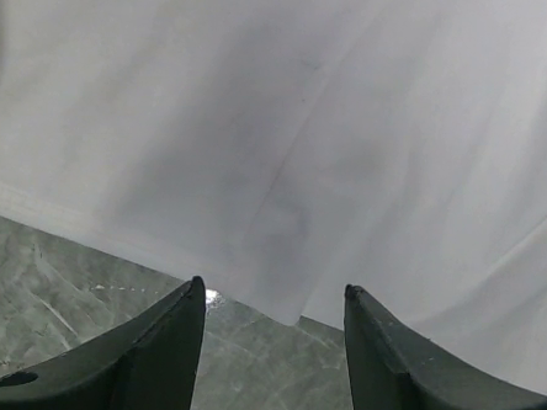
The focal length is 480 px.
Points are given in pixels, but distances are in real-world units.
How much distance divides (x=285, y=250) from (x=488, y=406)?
157 millimetres

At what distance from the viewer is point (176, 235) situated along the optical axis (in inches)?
8.09

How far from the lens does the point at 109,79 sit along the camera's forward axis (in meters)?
0.187

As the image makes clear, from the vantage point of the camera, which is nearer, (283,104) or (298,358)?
(283,104)

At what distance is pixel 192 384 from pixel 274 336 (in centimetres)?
9.6

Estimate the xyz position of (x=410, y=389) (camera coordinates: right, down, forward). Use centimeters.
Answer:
(2.1, 2.8, 7.0)

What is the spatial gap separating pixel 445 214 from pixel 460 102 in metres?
0.050

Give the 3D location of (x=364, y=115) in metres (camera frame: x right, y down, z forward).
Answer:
(0.038, -0.037, 0.203)

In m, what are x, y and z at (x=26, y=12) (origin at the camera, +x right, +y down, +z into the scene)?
(-0.087, -0.068, 0.178)

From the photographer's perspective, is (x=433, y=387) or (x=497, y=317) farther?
(x=497, y=317)

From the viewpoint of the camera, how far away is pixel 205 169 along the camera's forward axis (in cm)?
20.0

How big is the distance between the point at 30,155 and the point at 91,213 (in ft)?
0.102

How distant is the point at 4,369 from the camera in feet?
0.688

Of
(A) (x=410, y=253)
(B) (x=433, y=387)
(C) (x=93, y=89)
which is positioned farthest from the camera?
(A) (x=410, y=253)

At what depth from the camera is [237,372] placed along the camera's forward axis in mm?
226

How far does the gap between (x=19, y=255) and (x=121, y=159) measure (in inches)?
2.29

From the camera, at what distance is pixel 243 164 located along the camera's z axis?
0.202 metres

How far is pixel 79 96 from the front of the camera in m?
0.187

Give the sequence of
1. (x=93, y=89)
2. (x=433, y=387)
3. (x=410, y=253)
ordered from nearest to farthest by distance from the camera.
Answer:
1. (x=433, y=387)
2. (x=93, y=89)
3. (x=410, y=253)

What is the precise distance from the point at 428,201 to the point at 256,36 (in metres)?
0.103

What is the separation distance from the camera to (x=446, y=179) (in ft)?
0.708

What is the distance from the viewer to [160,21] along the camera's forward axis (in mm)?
184

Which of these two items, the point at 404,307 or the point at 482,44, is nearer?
the point at 482,44
